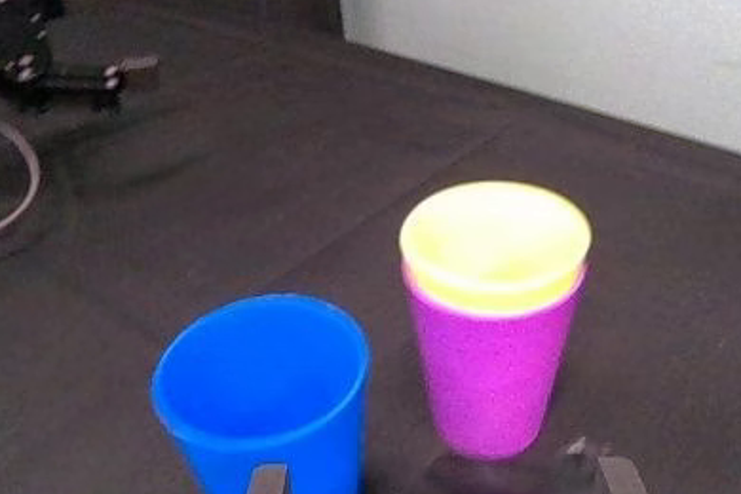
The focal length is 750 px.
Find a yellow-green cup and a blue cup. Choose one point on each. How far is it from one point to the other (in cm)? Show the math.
Yellow-green cup: pixel (487, 246), depth: about 25.6 cm
Blue cup: pixel (259, 384), depth: about 26.5 cm
Offset across the image: about 9.3 cm
Depth offset = 26.5 - 25.6 = 0.9 cm
Total distance = sqrt(offset across the image^2 + depth offset^2) = sqrt(9.3^2 + 0.9^2) = 9.3 cm
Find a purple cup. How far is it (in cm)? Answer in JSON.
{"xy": [491, 365], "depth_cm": 25.2}
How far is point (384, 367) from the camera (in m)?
0.338
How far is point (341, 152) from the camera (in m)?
0.509
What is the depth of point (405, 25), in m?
0.997
